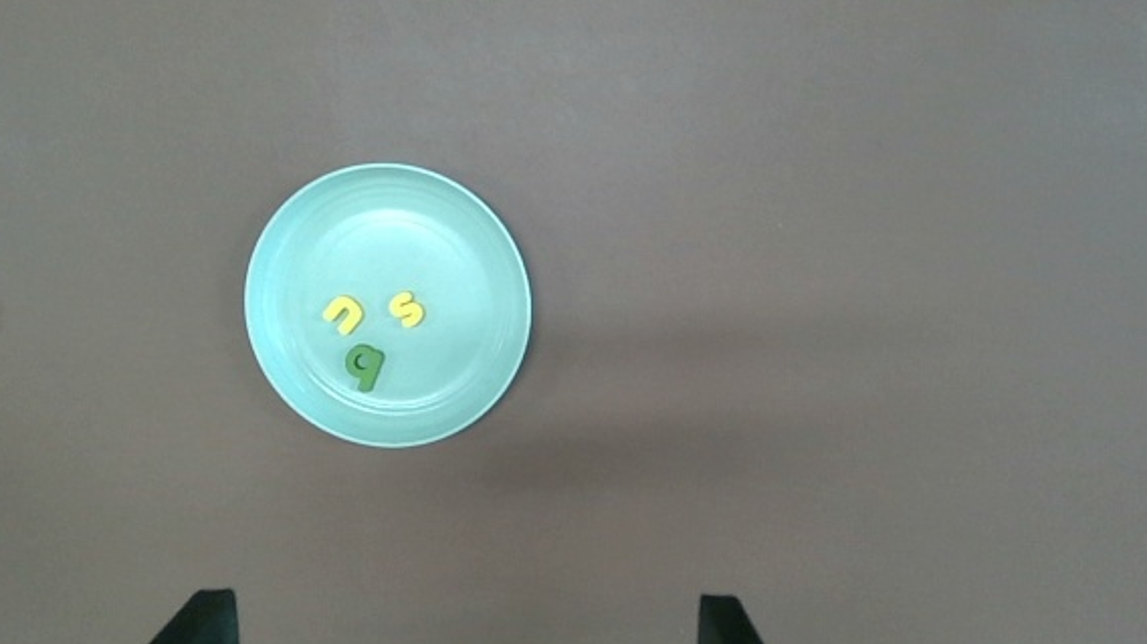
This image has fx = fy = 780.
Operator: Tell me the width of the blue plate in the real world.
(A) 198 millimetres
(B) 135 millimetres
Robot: (A) 198 millimetres
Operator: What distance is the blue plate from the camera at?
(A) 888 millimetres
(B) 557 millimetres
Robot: (B) 557 millimetres
